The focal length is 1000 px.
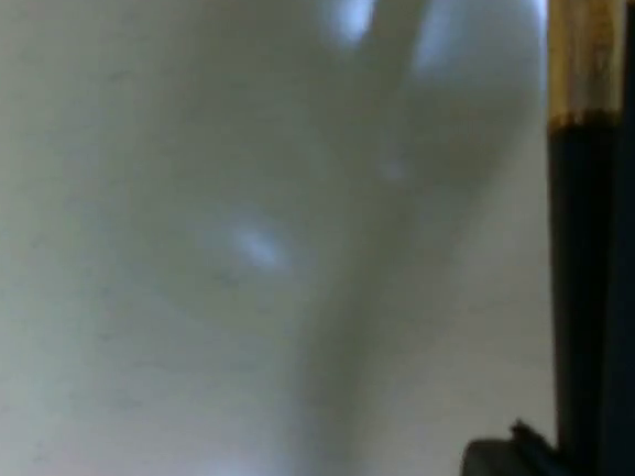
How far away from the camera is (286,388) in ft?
0.570

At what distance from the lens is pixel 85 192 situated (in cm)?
16.2

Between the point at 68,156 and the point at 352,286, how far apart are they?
53 millimetres

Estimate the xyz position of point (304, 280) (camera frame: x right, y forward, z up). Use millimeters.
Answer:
(-2, 172, -7)

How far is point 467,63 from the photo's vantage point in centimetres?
16.7

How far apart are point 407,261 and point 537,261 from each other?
0.070 feet

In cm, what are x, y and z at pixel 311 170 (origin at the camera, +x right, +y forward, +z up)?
(-0.1, 16.9, 1.1)

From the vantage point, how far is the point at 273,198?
0.555ft

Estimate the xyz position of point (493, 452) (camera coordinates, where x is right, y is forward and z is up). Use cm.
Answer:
(1.8, 10.9, -2.3)

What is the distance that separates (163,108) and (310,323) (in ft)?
0.148

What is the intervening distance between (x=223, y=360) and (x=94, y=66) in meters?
0.054

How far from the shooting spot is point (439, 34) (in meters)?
0.165

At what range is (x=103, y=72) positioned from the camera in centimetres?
15.8

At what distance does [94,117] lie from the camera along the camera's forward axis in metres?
0.159

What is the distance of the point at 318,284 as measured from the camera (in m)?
0.173

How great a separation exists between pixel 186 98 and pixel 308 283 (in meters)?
0.038

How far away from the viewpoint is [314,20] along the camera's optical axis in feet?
0.531

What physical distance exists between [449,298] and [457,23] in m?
0.046
